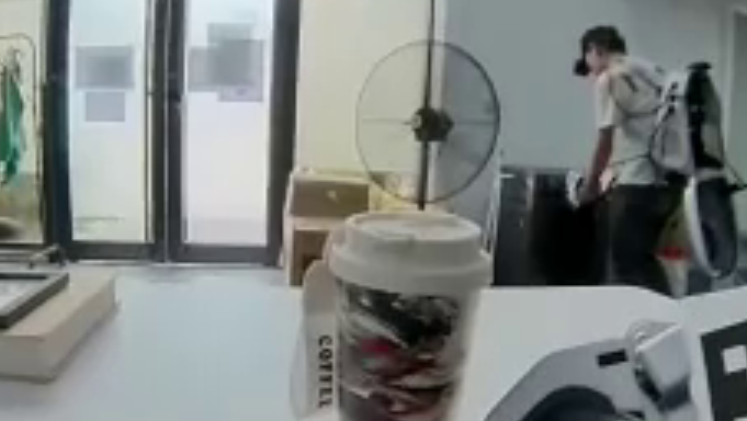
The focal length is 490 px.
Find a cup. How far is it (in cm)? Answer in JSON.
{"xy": [412, 271], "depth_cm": 24.1}
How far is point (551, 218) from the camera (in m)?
2.499
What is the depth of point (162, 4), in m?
3.087
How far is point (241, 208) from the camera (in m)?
3.431
